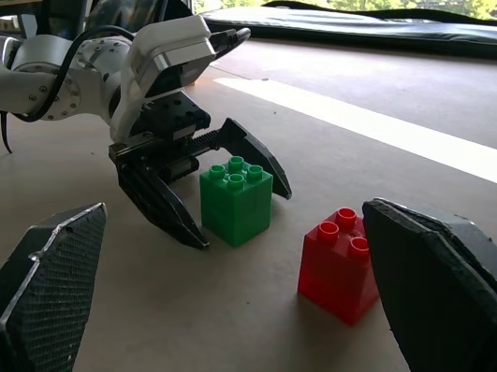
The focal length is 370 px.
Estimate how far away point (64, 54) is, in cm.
27.8
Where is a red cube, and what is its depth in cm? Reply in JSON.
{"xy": [341, 265], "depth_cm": 15.8}
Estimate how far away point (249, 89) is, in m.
0.461
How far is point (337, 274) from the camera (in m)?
0.161
